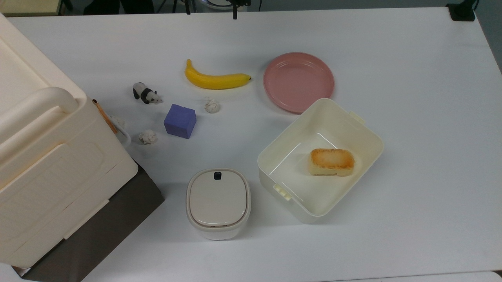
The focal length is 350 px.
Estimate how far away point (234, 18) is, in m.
0.693
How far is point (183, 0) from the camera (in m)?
0.655
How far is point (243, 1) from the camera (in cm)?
64.4
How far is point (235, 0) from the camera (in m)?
0.645
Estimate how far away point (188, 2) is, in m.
0.677
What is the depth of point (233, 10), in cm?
67.0
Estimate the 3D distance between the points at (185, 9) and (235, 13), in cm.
9.7
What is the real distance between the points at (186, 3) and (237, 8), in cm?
9.7
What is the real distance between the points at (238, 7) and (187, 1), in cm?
9.8
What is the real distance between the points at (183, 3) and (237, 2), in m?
0.106
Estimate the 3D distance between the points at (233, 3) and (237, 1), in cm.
0.8
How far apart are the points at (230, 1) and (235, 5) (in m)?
0.013
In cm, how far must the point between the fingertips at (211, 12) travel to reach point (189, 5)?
4.4
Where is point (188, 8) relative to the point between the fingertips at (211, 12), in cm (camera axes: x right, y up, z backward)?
-4.2, 0.2, 1.7
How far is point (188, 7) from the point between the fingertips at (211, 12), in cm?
4.6
